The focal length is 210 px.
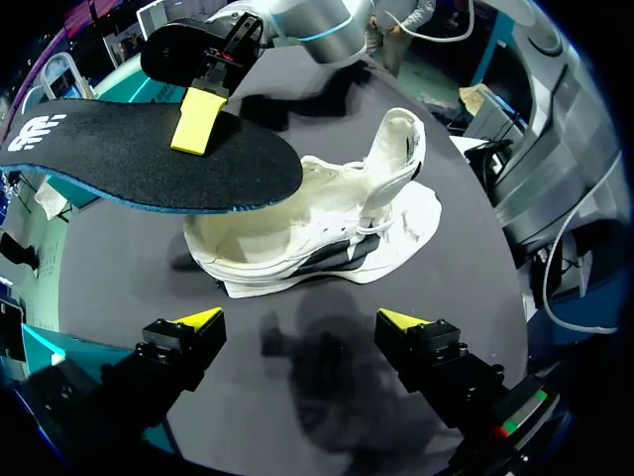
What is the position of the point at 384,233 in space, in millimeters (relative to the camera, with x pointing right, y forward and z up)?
(73, 198, 4)

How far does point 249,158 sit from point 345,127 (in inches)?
11.22

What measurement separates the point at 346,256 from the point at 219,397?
0.226 metres

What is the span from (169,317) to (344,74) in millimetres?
658

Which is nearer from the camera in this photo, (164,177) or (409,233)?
(164,177)

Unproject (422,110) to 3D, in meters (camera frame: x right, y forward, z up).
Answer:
(0.276, 0.393, 0.312)

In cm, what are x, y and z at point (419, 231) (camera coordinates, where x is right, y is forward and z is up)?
(12.3, 21.3, 0.7)

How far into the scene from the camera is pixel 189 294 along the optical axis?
229mm

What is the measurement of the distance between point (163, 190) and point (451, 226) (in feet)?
1.143

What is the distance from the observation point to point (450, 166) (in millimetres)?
323

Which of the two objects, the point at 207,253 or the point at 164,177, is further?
the point at 207,253

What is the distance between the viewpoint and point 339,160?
1.027 ft

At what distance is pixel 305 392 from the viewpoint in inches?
7.51

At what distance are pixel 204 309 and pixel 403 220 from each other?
25.1 cm

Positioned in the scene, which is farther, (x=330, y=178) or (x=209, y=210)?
(x=330, y=178)

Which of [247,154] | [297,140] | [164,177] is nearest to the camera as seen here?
[164,177]

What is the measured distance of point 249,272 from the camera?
166mm

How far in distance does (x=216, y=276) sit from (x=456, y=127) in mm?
2312

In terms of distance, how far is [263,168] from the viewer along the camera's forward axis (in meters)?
0.131

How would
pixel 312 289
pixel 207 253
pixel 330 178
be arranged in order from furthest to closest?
pixel 312 289
pixel 330 178
pixel 207 253

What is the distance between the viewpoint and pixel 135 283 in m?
0.227

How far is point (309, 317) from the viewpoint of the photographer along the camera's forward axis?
0.740 feet

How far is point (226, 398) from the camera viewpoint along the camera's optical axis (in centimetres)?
18.1
